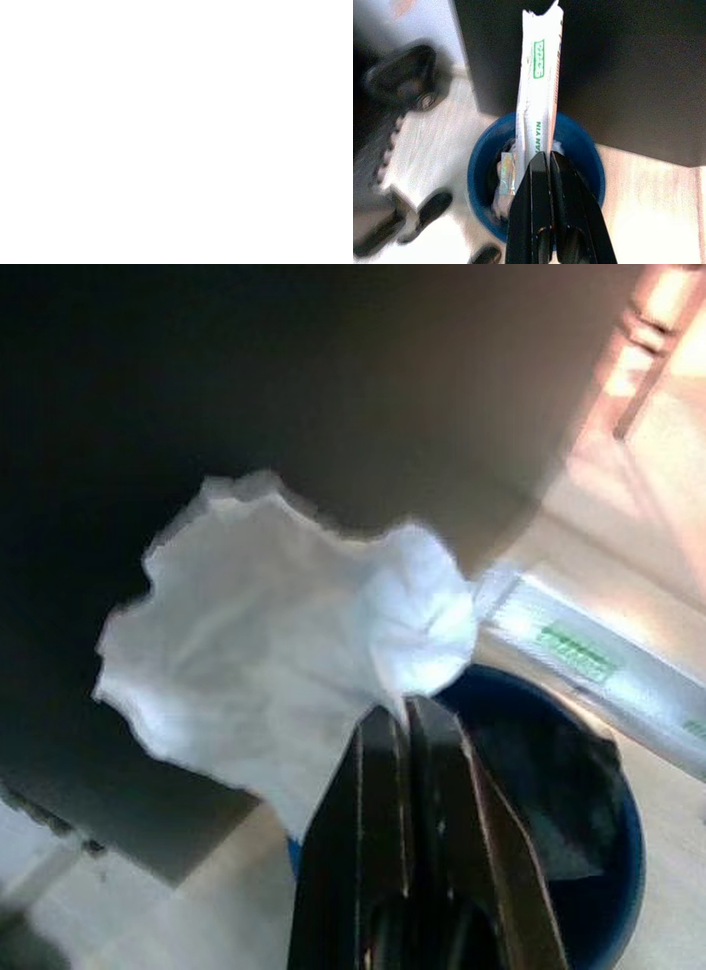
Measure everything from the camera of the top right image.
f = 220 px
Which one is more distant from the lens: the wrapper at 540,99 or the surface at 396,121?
Farther: the surface at 396,121
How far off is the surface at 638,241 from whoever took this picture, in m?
0.69 m or so.
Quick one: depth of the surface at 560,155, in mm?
Approximately 105 mm.
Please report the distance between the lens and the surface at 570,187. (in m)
I'd estimate 0.08 m.
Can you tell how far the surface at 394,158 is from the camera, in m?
0.69 m.
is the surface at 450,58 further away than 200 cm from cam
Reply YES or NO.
NO
